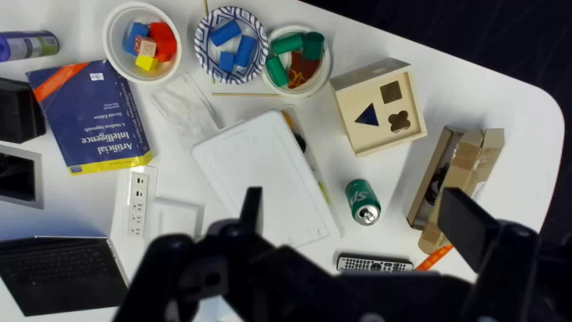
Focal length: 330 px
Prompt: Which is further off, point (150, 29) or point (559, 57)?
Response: point (559, 57)

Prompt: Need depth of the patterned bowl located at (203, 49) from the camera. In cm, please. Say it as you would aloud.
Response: sixty-nine centimetres

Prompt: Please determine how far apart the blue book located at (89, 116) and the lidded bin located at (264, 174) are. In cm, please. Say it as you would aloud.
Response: forty-one centimetres

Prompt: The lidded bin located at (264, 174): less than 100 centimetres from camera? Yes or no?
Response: yes

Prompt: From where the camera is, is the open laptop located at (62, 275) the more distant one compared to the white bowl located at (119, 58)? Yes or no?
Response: yes

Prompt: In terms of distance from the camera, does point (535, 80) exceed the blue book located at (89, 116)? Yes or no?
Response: yes

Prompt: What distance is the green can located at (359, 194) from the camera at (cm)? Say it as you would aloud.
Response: seventy-five centimetres

